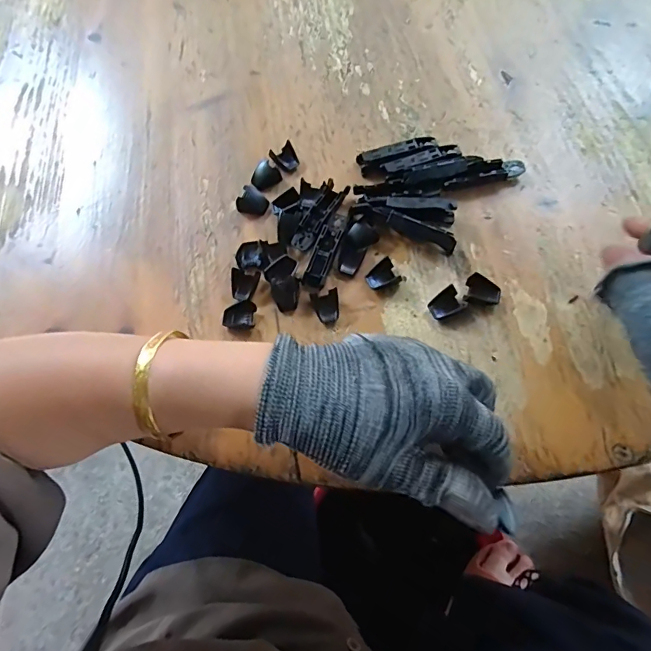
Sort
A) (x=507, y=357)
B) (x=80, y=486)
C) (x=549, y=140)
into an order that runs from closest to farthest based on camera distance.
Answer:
(x=507, y=357) → (x=549, y=140) → (x=80, y=486)

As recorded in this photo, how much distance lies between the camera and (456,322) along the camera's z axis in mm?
296

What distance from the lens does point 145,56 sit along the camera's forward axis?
0.442 m

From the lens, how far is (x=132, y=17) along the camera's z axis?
1.549ft

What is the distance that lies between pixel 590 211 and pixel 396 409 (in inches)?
9.70

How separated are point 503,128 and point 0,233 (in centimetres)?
41.9

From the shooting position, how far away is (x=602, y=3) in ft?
1.410

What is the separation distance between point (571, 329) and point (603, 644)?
0.181m

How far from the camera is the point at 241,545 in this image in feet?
2.081

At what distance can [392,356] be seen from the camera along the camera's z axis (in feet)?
0.685

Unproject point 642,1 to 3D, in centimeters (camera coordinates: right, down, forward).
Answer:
(30.8, -31.5, 43.0)

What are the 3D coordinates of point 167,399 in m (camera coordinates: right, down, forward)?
(-0.075, 0.035, 0.209)

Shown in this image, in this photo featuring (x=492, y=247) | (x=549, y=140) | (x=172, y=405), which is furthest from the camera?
(x=549, y=140)

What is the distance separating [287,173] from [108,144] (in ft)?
0.548

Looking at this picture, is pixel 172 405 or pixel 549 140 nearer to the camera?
pixel 172 405

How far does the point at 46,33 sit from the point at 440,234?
0.476 meters

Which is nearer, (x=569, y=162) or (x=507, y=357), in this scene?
(x=507, y=357)

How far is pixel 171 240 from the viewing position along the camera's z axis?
343 mm

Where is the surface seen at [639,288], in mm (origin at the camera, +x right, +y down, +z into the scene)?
(164, -19, 230)

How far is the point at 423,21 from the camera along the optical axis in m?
0.433

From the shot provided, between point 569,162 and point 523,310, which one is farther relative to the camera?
point 569,162

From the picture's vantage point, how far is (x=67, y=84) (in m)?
0.429

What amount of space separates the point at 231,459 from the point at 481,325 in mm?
182
